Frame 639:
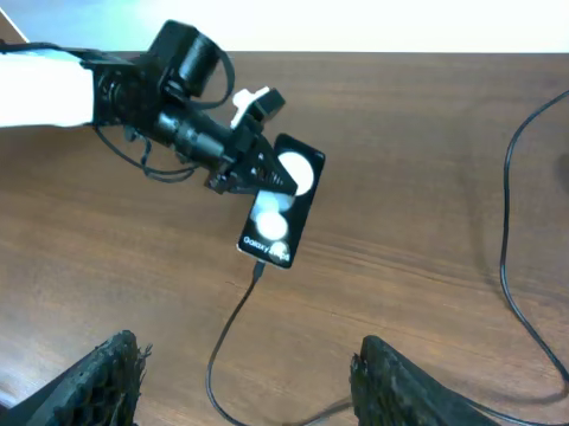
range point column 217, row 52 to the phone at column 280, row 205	18.8 cm
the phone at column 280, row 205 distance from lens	46.8 cm
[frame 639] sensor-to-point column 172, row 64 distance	38.3 cm
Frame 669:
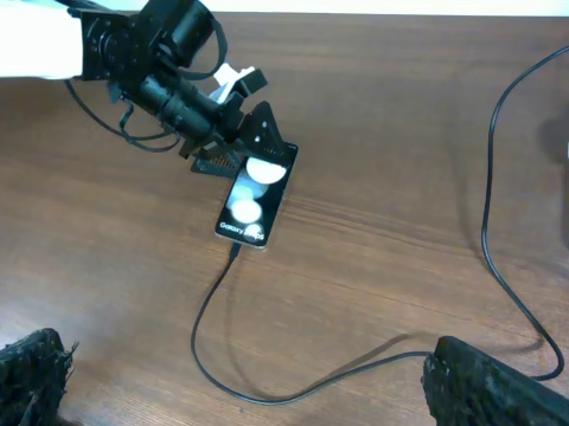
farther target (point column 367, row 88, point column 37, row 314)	Point column 367, row 88
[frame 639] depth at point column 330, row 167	59.3 cm
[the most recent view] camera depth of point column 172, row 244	51.8 cm
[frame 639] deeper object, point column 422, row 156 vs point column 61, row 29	Point column 61, row 29
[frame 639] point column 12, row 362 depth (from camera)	50.4 cm
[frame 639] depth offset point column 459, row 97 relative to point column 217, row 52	20.6 cm
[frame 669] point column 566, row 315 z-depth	41.7 cm
